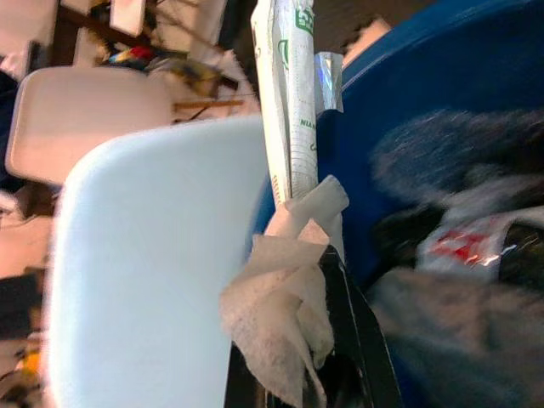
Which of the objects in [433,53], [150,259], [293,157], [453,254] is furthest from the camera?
[150,259]

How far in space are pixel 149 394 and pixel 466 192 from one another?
33.0 cm

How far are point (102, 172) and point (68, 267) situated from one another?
0.293 feet

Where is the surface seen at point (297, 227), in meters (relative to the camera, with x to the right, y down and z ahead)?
(0.007, 0.007, 0.101)

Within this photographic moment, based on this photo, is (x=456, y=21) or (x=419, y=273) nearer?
(x=456, y=21)

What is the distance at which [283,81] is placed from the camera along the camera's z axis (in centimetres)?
12.1

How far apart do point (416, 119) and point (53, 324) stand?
33.8 centimetres

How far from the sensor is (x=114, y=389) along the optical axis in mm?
319

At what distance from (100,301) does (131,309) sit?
29 mm

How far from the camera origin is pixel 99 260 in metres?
0.323

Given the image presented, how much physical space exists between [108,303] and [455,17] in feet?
1.117

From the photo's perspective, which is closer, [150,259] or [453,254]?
[453,254]

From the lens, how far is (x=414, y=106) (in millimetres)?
210

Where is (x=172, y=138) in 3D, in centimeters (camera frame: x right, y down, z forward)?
(-9.5, -6.0, 32.1)

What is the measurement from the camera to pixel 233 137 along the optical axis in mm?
328

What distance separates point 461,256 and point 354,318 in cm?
20.9

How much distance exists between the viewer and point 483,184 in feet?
0.819

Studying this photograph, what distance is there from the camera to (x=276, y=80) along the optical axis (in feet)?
0.399

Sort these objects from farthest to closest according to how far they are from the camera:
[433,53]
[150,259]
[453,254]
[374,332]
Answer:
[150,259]
[453,254]
[433,53]
[374,332]

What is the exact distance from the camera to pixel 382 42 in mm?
177

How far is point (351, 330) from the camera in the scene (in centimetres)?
6.8

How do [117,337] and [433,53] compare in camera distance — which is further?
[117,337]

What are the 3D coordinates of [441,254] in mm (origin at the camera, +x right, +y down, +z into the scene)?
(124, 38, 256)
